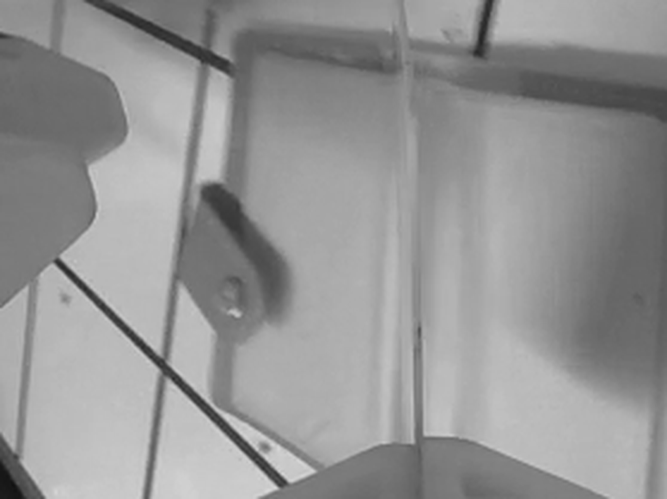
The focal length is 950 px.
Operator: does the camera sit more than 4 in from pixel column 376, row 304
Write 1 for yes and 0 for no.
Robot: 1
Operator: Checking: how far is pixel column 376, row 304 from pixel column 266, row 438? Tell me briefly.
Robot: Looks like 3.0 in.
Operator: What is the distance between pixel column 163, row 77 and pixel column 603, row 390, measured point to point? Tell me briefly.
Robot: roughly 6.8 in
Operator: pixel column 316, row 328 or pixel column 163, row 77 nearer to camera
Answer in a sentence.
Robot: Pixel column 316, row 328 is closer.
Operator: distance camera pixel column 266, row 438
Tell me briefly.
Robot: About 10.3 in from the camera.
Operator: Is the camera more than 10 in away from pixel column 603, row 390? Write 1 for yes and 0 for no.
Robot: 0
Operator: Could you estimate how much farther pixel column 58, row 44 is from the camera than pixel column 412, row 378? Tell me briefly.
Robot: Just about 5.5 in.
